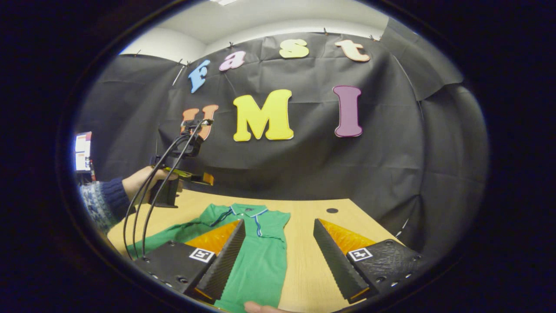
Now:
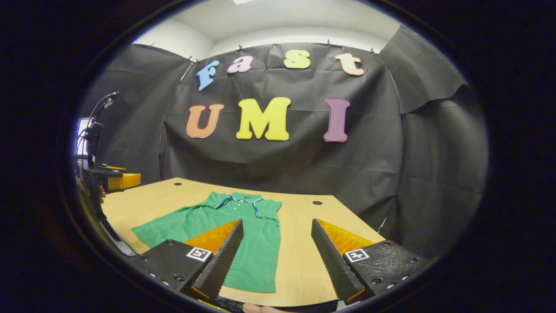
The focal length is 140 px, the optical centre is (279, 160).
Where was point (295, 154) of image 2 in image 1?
[302, 154]
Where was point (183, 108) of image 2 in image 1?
[177, 114]
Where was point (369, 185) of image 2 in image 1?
[389, 185]
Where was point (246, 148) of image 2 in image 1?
[245, 151]
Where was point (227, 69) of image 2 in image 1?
[219, 67]
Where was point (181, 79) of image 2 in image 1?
[173, 84]
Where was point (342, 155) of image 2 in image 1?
[357, 152]
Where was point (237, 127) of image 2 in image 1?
[234, 128]
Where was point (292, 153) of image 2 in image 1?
[300, 153]
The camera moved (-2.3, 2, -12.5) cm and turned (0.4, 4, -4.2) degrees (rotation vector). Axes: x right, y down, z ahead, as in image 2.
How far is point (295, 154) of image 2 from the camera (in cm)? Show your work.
Same point in image 1: (302, 154)
Lens distortion: small
With the camera's turn undone = (302, 154) rotated by (-0.4, -4, 4.2) degrees = (292, 156)
Shift in x = 292 − 295 = -3 px, too small to triangulate
Estimated depth ≈ 81.8 cm
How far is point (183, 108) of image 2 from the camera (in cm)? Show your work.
Same point in image 1: (177, 114)
Lens distortion: too large to triangulate
Estimated depth ≈ 88.8 cm
